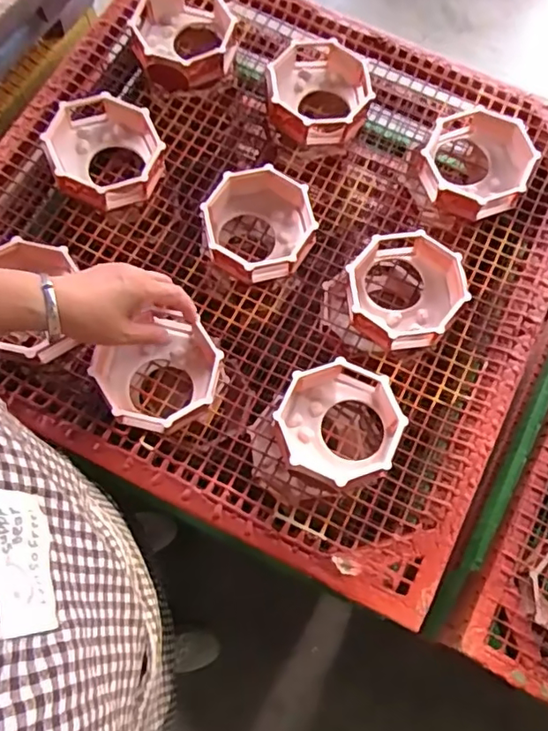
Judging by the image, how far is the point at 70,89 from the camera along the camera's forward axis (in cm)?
69.3

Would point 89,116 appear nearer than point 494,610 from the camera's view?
No

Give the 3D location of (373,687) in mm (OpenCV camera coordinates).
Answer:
(227, 732, 1215)

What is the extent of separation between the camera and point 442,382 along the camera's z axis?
0.57 m

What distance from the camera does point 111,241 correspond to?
62.5 centimetres

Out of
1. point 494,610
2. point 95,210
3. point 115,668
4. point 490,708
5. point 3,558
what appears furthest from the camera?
point 490,708

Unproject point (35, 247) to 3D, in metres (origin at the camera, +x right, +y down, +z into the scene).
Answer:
(-0.240, -0.118, 0.566)

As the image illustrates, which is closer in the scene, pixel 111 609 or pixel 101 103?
pixel 111 609

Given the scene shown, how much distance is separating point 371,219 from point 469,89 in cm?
21.5

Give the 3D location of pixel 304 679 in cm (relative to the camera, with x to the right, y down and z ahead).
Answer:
(6.7, 70.0, 119.2)

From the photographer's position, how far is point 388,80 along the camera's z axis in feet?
2.31

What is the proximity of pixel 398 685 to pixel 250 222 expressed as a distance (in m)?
1.10

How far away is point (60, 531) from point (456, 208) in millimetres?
532

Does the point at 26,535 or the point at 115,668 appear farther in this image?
the point at 115,668

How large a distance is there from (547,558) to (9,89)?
3.141 ft

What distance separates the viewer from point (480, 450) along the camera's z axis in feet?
1.78

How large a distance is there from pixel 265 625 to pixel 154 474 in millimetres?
852

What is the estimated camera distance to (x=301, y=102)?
27.14 inches

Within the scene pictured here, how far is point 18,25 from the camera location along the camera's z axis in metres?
0.77

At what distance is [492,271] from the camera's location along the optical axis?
0.62 metres

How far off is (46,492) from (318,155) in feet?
1.80

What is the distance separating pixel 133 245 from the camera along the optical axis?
0.62 metres

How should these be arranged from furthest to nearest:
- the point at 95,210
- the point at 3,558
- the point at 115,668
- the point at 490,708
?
the point at 490,708, the point at 95,210, the point at 115,668, the point at 3,558
